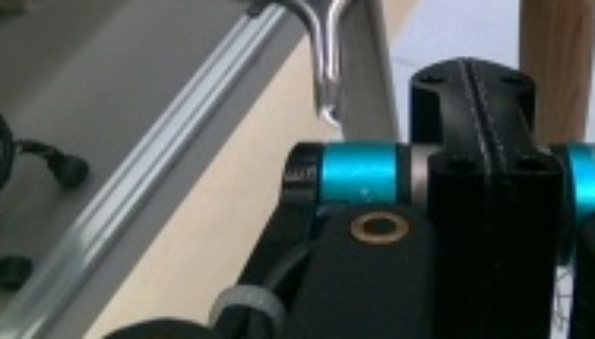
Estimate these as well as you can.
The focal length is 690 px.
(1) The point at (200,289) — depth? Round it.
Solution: 53 cm
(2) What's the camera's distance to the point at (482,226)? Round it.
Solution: 8 cm
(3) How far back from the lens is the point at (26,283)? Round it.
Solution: 127 cm
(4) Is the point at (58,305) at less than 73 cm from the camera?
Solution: no
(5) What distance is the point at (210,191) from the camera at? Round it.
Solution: 58 cm
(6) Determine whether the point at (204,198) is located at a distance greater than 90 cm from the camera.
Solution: no
